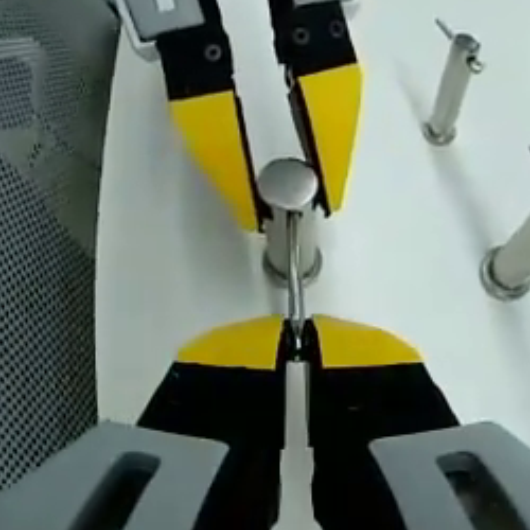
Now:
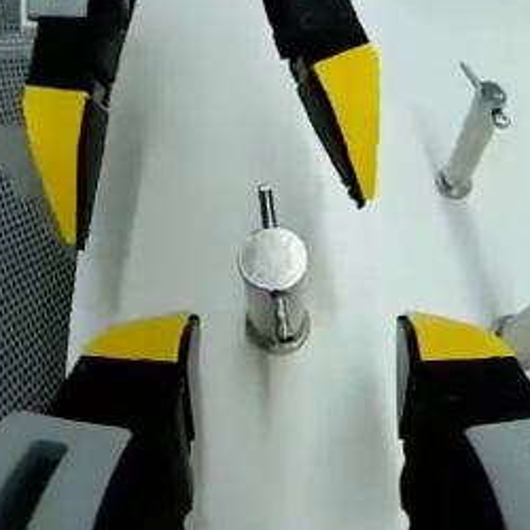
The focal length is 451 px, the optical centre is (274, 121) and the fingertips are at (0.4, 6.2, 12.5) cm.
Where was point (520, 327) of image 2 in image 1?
[512, 253]
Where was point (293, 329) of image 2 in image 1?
[306, 266]
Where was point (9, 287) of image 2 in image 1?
[27, 273]
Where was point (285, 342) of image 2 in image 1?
[299, 277]
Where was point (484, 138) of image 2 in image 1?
[462, 86]
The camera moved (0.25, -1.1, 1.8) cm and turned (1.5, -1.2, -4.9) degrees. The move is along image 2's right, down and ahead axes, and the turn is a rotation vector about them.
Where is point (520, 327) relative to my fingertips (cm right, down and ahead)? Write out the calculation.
In image 1: (512, 253)
Lens distortion: too large to triangulate
Depth ≈ 13.5 cm
Right of the camera ≈ 9.0 cm
Down from the camera ≈ 7.6 cm
Offset = (right, down, depth) − fingertips = (9.0, 7.6, 13.5) − (0.4, 6.2, 12.5) = (8.6, 1.4, 1.0) cm
Would closing now pinch that exact spot? no
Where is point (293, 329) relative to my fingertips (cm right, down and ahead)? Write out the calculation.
In image 1: (306, 266)
Lens distortion: too large to triangulate
Depth ≈ 14.0 cm
Right of the camera ≈ 0.6 cm
Down from the camera ≈ 7.0 cm
Offset = (right, down, depth) − fingertips = (0.6, 7.0, 14.0) − (0.4, 6.2, 12.5) = (0.2, 0.8, 1.5) cm
Would closing now pinch that exact spot? maybe
